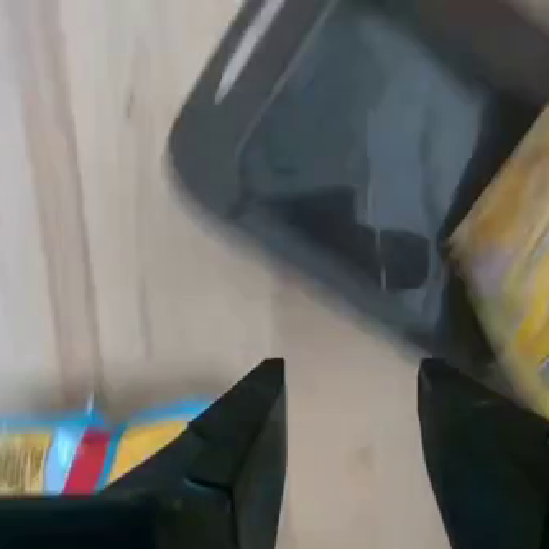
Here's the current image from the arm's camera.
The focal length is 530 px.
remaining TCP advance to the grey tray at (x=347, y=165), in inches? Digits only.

7.0

